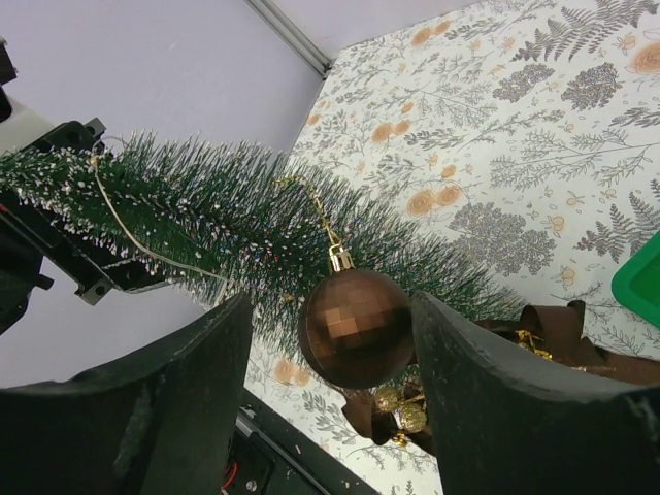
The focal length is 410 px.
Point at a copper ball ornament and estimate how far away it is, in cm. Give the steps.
Pixel: (356, 317)
Edge pixels: (350, 269), (359, 387)
Apparent span = sqrt((359 - 350)**2 + (387 - 269)**2) = 118 px
True span ~ 4.6 cm
Depth = focal length * true span / apparent span = 410 * 4.6 / 118 = 16.0 cm
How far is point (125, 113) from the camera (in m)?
0.707
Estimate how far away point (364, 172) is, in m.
0.651
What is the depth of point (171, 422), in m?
0.078
